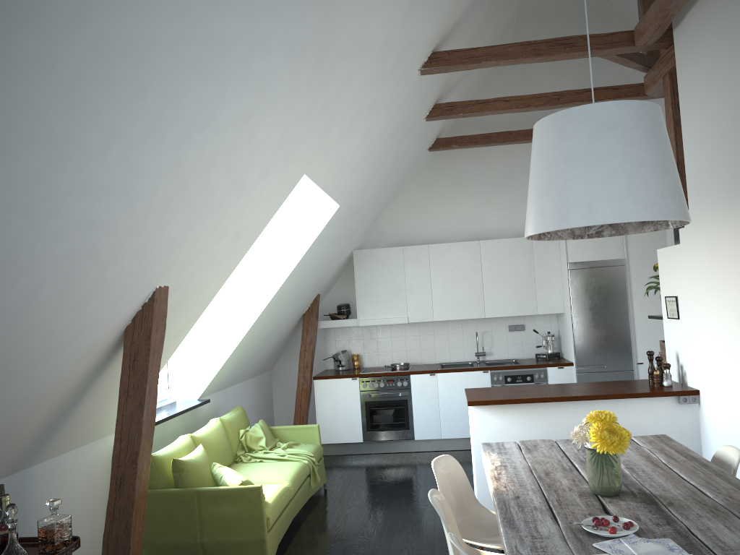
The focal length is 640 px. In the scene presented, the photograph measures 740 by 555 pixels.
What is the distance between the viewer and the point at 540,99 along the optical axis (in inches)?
243

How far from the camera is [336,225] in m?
6.02

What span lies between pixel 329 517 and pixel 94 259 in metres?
3.37

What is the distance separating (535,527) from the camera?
2.51 metres

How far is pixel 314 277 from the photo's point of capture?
265 inches

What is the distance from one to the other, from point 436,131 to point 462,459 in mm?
3669

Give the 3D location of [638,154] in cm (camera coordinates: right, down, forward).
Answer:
(108, -49, 257)

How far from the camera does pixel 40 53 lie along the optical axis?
168cm

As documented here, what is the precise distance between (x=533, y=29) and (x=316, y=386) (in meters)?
4.85

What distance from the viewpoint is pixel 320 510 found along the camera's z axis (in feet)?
17.7

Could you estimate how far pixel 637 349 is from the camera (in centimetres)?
697

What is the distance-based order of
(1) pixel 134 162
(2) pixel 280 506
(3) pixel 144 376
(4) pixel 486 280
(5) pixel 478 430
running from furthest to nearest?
(4) pixel 486 280 > (5) pixel 478 430 > (2) pixel 280 506 > (3) pixel 144 376 > (1) pixel 134 162

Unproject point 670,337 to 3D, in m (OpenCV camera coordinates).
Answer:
(2.44, 0.48, 5.20)

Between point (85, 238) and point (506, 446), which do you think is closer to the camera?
point (85, 238)

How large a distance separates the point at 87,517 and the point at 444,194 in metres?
5.49

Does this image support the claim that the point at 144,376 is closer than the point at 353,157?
Yes

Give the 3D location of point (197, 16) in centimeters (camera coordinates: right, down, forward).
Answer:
(-58, -88, 216)

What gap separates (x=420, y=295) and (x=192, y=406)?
3.15 metres

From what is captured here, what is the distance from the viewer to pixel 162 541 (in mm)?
4072

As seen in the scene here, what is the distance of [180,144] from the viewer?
103 inches

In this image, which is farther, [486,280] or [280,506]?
[486,280]

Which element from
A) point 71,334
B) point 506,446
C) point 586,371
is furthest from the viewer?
point 586,371

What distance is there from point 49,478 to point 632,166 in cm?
340
